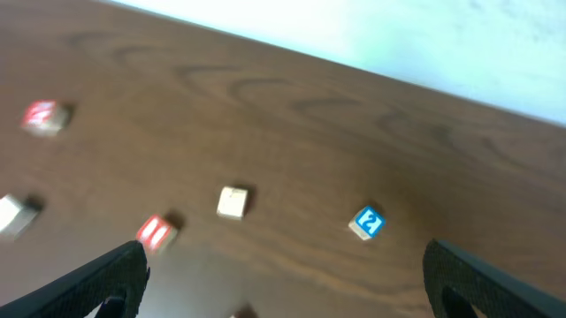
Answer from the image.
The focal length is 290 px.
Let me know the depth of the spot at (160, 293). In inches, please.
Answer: Around 13.5 in.
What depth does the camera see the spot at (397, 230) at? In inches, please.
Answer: Looks like 15.2 in.
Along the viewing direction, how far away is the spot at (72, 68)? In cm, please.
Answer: That's 45.5 cm.
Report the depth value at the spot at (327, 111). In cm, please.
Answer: I'd say 44.9 cm.
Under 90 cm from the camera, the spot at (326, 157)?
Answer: Yes.
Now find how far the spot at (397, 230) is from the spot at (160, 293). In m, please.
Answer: Somewhere around 0.312 m.
